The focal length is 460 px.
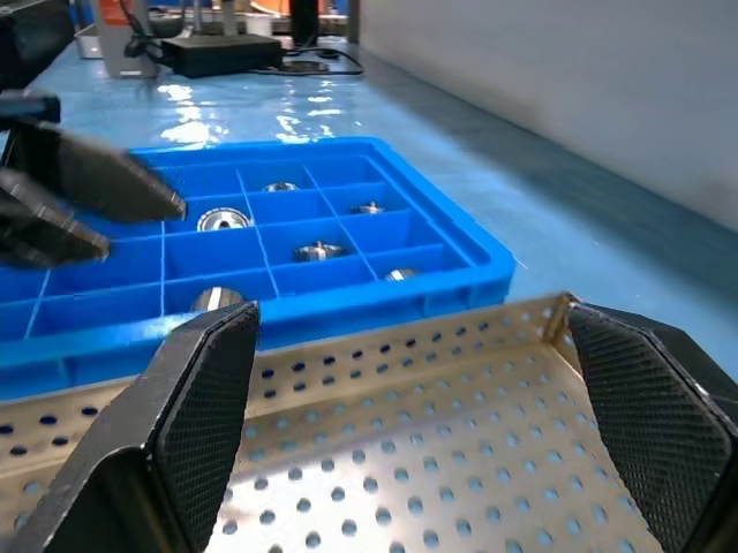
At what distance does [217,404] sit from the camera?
75 millimetres

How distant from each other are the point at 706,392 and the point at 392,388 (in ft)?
0.612

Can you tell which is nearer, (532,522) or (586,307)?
(586,307)

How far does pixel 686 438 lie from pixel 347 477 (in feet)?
0.517

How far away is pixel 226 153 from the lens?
36.6cm

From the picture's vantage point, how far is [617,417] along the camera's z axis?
83mm

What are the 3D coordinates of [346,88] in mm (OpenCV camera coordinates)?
(-28, -346, 818)

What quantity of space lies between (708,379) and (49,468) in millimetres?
227

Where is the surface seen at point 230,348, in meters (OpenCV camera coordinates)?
(-0.024, 0.013, 0.082)

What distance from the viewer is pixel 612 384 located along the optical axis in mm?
85

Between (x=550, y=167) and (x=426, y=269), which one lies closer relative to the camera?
(x=426, y=269)

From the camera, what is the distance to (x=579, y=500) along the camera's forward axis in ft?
0.643

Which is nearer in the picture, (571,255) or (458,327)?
(458,327)

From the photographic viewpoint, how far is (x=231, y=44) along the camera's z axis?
0.864 metres

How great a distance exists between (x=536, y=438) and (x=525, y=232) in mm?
218

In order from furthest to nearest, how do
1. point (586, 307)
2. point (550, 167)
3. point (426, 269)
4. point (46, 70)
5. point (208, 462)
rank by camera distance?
point (46, 70) → point (550, 167) → point (426, 269) → point (586, 307) → point (208, 462)

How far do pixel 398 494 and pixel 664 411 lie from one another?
0.481 ft

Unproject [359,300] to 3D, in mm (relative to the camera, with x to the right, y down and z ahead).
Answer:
(-1, 10, 212)

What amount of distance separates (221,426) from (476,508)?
0.502ft

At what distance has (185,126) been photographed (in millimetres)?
589

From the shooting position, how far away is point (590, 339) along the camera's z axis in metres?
0.093

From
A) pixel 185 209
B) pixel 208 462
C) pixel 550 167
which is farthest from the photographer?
pixel 550 167

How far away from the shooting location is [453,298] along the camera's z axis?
237 millimetres
